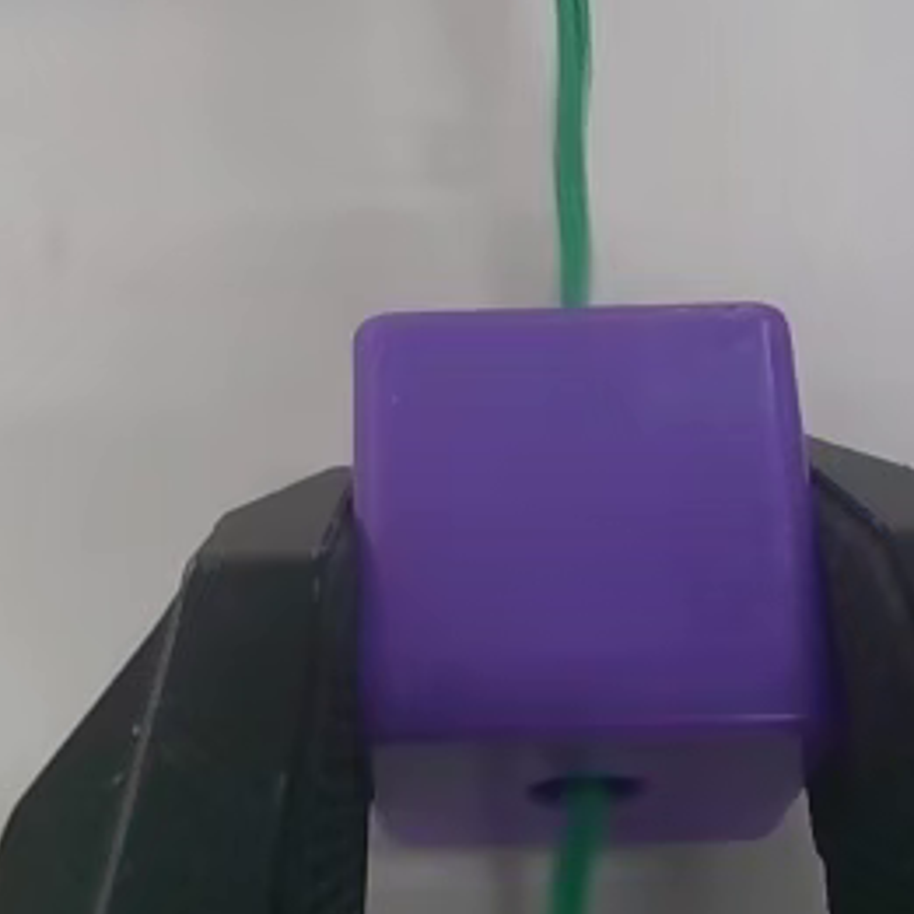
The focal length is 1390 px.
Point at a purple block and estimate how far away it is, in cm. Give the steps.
Position in the image: (583, 509)
Edge pixels: (582, 313), (595, 771)
Size in pixels = sqrt((595 - 582)^2 + (771 - 313)^2) = 458 px
Actual size: about 2.8 cm
Distance from the camera = focal length * actual size / size in pixels = 1390 * 2.8 / 458 = 8.5 cm
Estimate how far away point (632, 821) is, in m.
0.09
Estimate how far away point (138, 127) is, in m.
0.13
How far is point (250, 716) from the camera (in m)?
0.07
